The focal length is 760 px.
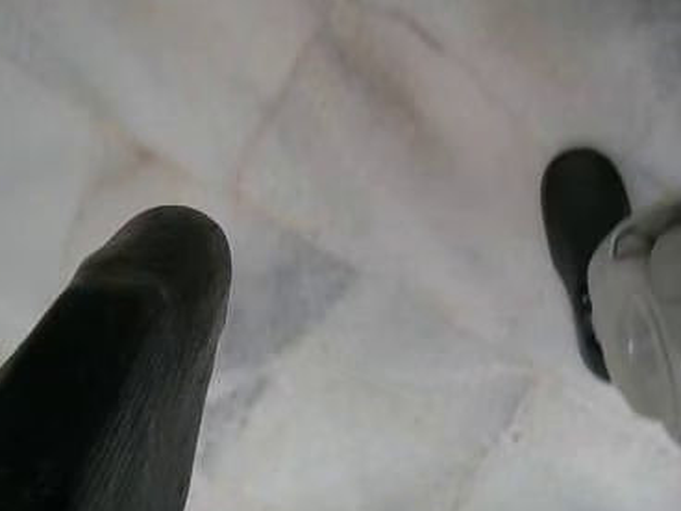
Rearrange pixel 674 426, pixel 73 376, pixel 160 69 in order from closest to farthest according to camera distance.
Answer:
1. pixel 73 376
2. pixel 674 426
3. pixel 160 69

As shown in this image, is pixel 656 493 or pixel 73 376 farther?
pixel 656 493

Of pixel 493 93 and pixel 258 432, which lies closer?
pixel 493 93

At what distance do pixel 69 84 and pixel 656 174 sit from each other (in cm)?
50.1

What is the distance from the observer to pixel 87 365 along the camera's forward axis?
0.226 feet

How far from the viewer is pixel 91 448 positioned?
64 mm

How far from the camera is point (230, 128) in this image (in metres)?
0.642

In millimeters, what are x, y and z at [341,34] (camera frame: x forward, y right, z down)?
(607, 1, -181)

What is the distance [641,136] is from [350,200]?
0.790ft

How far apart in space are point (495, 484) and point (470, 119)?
308 mm

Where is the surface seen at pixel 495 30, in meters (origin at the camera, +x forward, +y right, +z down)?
(0.579, 0.123, -0.179)

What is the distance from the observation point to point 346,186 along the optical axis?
62.8cm

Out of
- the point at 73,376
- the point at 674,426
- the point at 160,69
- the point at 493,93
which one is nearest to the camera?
the point at 73,376

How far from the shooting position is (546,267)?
0.600 metres

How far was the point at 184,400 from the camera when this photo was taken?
85 mm

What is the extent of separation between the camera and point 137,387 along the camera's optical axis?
7.1 centimetres

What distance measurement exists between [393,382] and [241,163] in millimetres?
226

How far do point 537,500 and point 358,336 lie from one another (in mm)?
205

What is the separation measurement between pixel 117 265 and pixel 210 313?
0.047 feet

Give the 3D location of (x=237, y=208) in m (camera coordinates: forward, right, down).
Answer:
(0.653, -0.086, -0.041)

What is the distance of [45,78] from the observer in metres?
0.673

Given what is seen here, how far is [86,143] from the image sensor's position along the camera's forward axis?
2.214ft

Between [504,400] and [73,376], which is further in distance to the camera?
[504,400]
